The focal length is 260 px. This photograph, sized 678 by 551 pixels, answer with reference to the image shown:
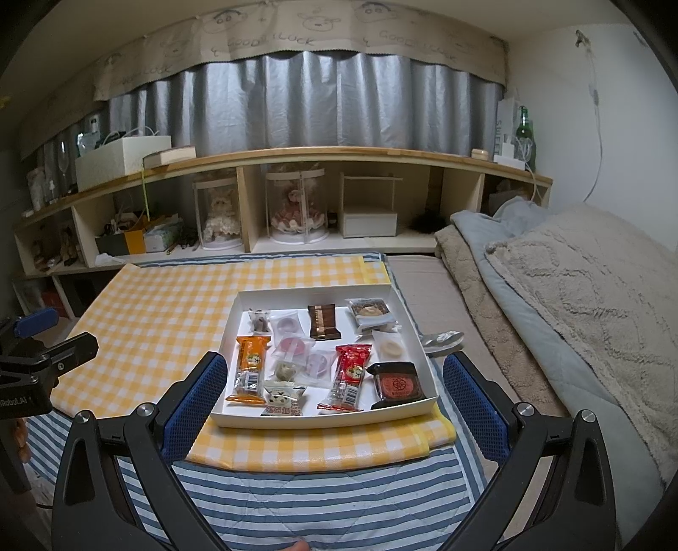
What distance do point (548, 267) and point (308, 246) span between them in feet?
2.01

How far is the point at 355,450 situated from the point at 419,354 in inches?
7.00

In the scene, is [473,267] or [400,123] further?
[400,123]

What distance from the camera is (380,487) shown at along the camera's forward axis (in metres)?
0.23

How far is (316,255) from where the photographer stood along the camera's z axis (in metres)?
0.69

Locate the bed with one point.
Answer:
[571, 288]

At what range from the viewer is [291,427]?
297 mm

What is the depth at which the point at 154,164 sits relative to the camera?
541 millimetres

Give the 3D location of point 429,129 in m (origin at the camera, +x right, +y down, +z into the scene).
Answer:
(0.365, -0.567, 0.846)

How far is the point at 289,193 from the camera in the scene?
0.77 metres

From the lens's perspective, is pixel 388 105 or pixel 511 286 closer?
pixel 511 286

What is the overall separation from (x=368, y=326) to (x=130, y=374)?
1.449 ft

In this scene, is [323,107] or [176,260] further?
[323,107]

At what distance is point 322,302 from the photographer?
1.700ft

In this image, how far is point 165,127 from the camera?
2.398 feet

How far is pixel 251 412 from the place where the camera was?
323 mm

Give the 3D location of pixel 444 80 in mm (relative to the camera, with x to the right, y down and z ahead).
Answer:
(423, -754, 727)

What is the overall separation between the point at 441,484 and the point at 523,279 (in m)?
0.41

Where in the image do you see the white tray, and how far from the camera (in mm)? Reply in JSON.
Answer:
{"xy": [321, 417], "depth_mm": 285}
